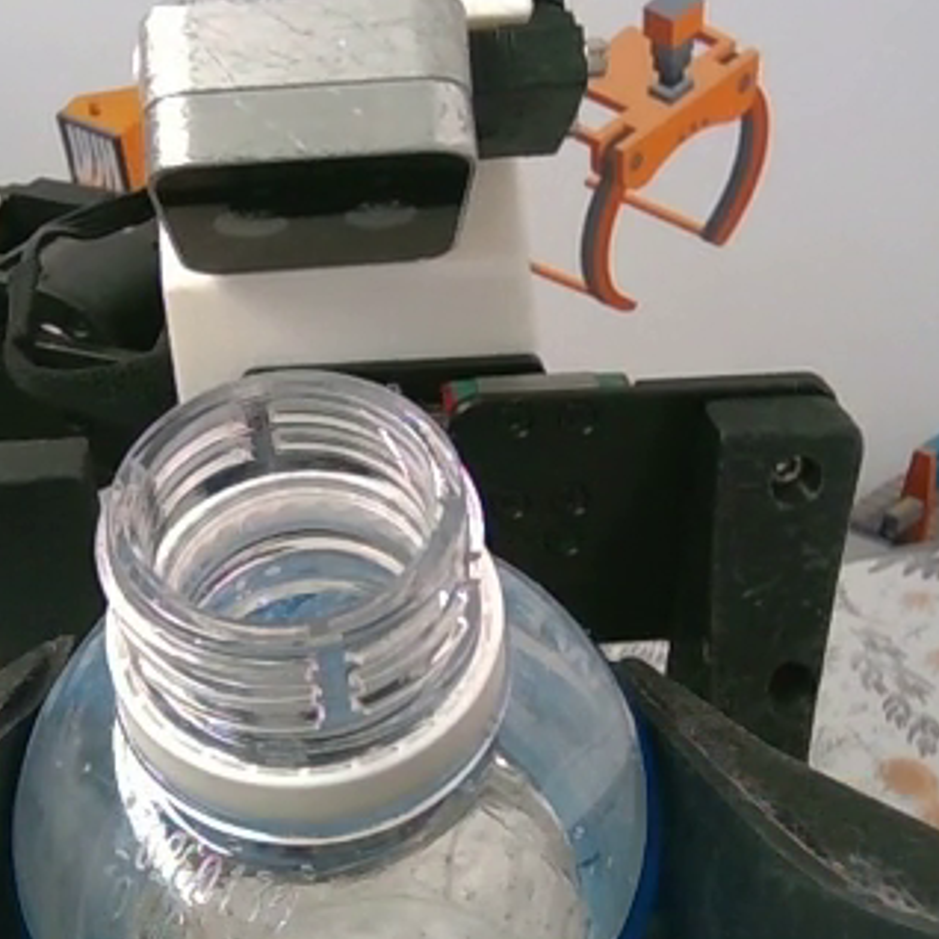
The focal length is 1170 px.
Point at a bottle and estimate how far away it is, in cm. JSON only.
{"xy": [341, 845], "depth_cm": 9.4}
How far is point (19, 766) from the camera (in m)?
0.12
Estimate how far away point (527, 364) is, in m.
0.19
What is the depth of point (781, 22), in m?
0.64
